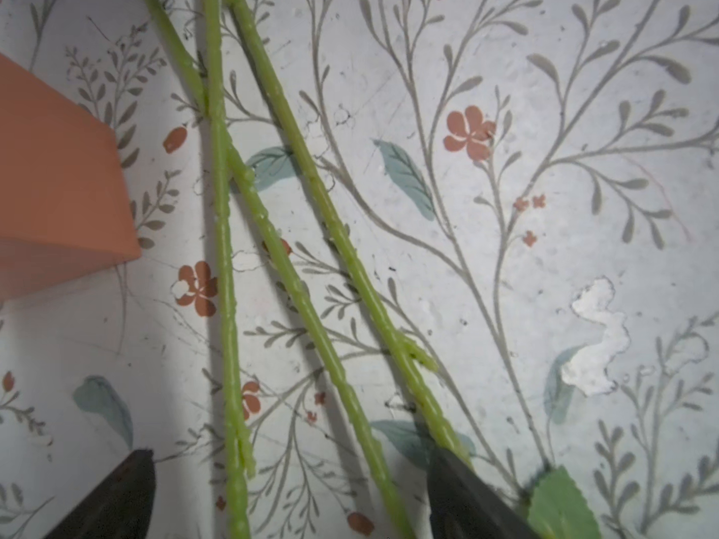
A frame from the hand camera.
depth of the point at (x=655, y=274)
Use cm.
10.8
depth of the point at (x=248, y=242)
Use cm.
10.3
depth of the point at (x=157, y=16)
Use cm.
10.4
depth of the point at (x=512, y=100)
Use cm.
10.8
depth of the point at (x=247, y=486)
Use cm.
9.9
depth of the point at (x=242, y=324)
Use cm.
10.2
